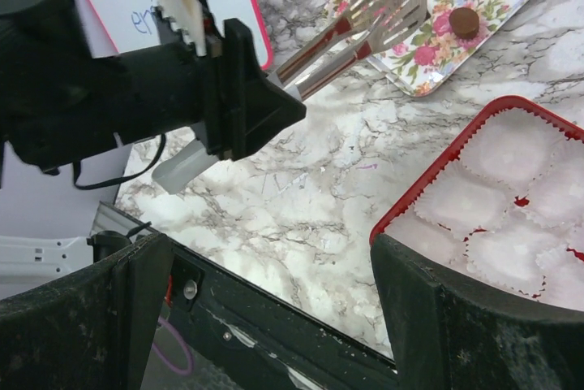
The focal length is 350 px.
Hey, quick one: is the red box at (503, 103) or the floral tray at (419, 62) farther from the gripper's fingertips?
the floral tray
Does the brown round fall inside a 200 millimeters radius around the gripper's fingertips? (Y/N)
N
